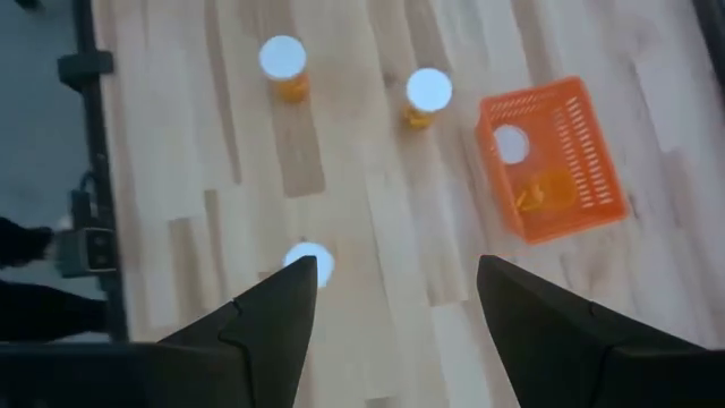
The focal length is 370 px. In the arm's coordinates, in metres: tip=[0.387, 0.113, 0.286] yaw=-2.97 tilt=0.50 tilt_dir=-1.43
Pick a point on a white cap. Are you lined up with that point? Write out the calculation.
White cap: at (283, 56)
Where the gripper would land: (369, 260)
Gap right in the image ≈ -0.086 m
Gap up in the image ≈ 0.199 m
Image right, in the arm's axes = (cos(yaw), sin(yaw)) = (cos(-2.97), sin(-2.97)) = (-0.985, -0.171)
Image up, in the arm's axes = (-sin(yaw), cos(yaw)) = (0.171, -0.985)
Move = gap right * image right + gap up * image up = -0.086 * (-0.985, -0.171) + 0.199 * (0.171, -0.985) = (0.119, -0.181) m
New position = tip + move = (0.387, 0.113) + (0.119, -0.181) = (0.506, -0.068) m
Distance to move = sqrt(0.119^2 + (-0.181)^2) = 0.217 m
Lined up (within 0.02 m)? 0.217 >= 0.02, so no
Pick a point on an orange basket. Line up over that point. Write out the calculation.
Orange basket: at (557, 190)
Where the gripper would land: (369, 260)
Gap right in the image ≈ 0.215 m
Gap up in the image ≈ 0.079 m
Image right, in the arm's axes = (cos(yaw), sin(yaw)) = (cos(-2.97), sin(-2.97)) = (-0.985, -0.171)
Image up, in the arm's axes = (-sin(yaw), cos(yaw)) = (0.171, -0.985)
Move = gap right * image right + gap up * image up = 0.215 * (-0.985, -0.171) + 0.079 * (0.171, -0.985) = (-0.198, -0.115) m
New position = tip + move = (0.387, 0.113) + (-0.198, -0.115) = (0.189, -0.002) m
Distance to move = sqrt((-0.198)^2 + (-0.115)^2) = 0.229 m
Lined up to begin with (within 0.02 m)? 0.229 >= 0.02, so no
